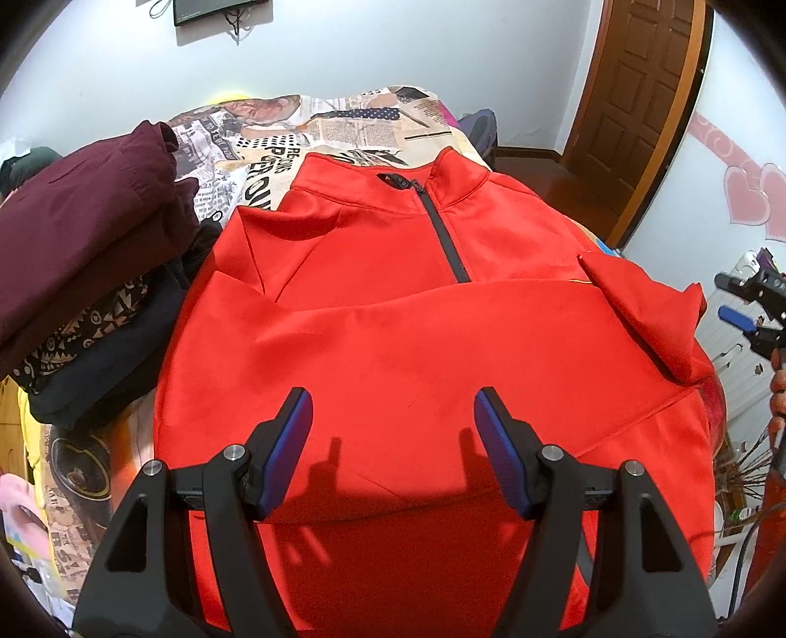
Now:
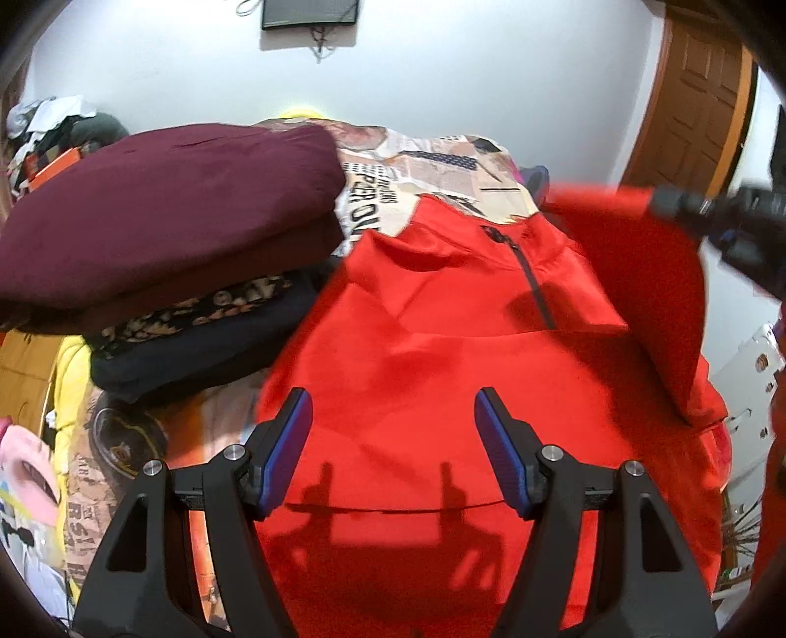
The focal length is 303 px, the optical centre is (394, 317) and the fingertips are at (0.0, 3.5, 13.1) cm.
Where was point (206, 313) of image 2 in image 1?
[90, 334]
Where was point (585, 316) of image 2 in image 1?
[511, 259]
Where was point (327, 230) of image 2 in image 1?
[171, 223]
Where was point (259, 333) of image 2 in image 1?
[145, 342]
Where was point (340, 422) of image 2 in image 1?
[214, 422]
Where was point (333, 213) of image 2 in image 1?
[176, 204]
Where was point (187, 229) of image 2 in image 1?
[40, 266]
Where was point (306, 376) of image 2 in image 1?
[181, 378]
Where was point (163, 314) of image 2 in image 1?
[60, 344]
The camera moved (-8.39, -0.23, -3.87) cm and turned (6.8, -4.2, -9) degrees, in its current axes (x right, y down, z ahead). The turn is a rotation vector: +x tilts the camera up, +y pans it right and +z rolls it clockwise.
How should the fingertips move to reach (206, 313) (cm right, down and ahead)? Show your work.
Match in image 1: (90, 334)
Lens distortion: too large to triangulate
Depth by eye ≈ 20.1 cm
Right of the camera ≈ -14.5 cm
Down from the camera ≈ -0.3 cm
Offset = (right, down, depth) - fingertips = (-14.5, -0.3, 20.1) - (0.0, 3.5, 13.1) = (-14.5, -3.8, 7.0) cm
Would closing now pinch that exact spot? no
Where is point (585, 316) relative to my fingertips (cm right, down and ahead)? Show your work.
Match in image 1: (511, 259)
Lens distortion: too large to triangulate
Depth by eye ≈ 28.7 cm
Right of the camera ≈ 21.3 cm
Down from the camera ≈ -0.1 cm
Offset = (right, down, depth) - fingertips = (21.3, -0.1, 28.7) - (0.0, 3.5, 13.1) = (21.3, -3.6, 15.6) cm
Would closing now pinch that exact spot? no
